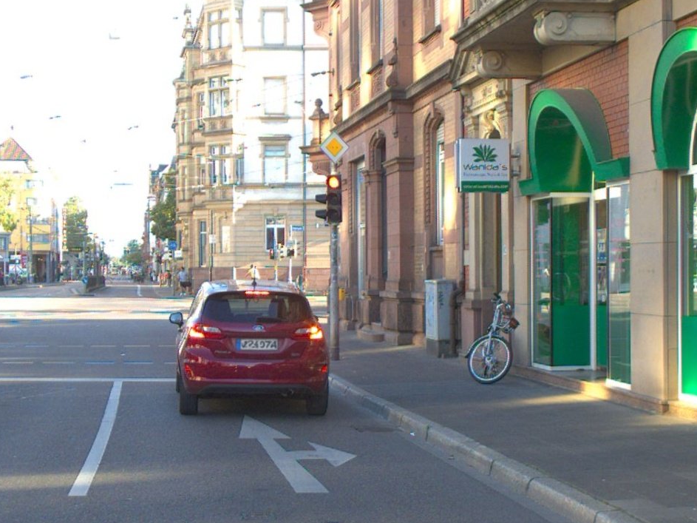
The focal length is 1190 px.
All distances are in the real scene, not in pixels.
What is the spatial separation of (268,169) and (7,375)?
54.9m

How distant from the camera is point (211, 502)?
8.08 metres

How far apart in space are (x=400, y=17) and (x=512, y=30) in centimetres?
882

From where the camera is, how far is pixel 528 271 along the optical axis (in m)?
16.7

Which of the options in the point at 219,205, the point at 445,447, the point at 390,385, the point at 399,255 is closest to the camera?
the point at 445,447

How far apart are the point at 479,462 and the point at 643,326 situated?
3.62 m

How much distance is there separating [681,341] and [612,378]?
5.39 ft

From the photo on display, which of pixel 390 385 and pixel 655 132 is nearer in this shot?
pixel 655 132

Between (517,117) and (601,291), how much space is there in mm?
2821

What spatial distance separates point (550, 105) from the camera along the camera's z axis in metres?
14.9

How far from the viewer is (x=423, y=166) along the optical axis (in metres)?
23.1

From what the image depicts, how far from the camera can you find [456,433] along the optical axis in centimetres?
1117

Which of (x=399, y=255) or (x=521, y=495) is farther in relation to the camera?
(x=399, y=255)

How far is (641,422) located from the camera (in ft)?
37.9

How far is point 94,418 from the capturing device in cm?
1277

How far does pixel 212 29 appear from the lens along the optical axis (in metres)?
72.0

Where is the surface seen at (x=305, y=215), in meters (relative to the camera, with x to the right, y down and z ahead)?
(-2.59, -2.60, 71.57)

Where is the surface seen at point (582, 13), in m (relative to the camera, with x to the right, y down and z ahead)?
(2.63, -2.66, 13.59)

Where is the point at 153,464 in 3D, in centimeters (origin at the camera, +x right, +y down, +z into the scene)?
(-160, 158, 972)

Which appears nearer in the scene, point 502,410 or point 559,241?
point 502,410

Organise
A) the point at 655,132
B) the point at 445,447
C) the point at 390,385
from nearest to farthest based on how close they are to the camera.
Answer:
1. the point at 445,447
2. the point at 655,132
3. the point at 390,385

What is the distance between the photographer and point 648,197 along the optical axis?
42.2ft

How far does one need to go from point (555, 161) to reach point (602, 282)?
1.65 metres
